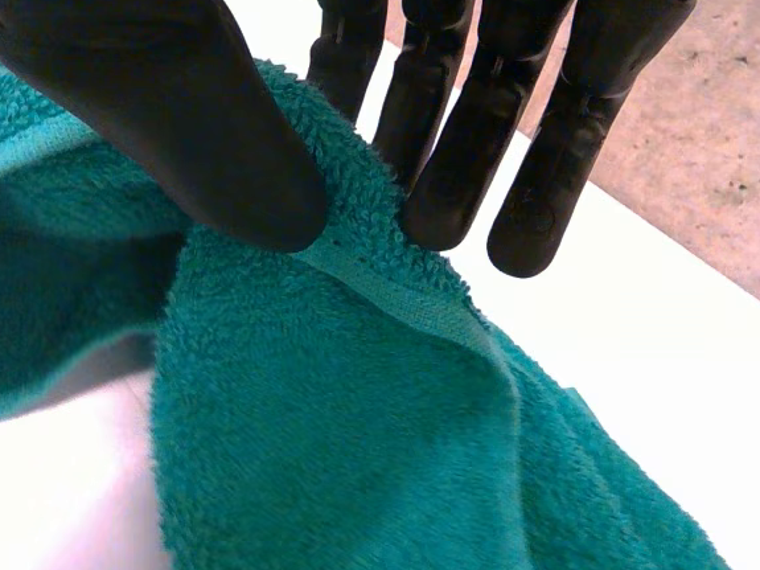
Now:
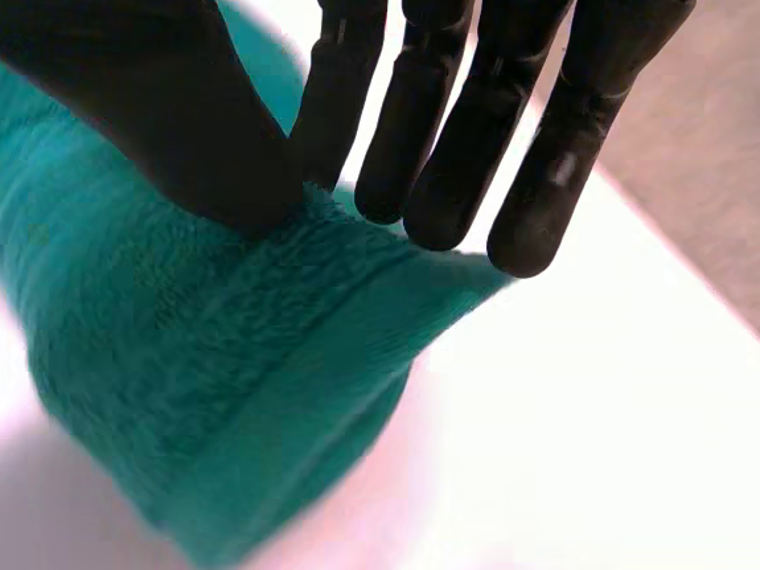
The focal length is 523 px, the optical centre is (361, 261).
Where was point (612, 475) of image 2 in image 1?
out of view
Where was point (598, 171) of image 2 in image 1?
[757, 271]
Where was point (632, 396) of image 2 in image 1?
out of view
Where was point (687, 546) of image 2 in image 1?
out of view
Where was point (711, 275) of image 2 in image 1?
out of view
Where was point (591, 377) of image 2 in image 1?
out of view
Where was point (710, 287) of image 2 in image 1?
out of view
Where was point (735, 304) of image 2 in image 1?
out of view
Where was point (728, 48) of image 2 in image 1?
out of view
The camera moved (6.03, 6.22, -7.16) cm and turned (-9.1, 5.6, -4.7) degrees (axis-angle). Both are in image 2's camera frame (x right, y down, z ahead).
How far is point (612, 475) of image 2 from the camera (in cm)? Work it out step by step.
Match in image 1: out of view, so can't triangulate
Depth ≈ 30.1 cm
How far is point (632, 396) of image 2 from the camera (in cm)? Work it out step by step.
Match in image 1: out of view, so can't triangulate
Depth ≈ 36.9 cm
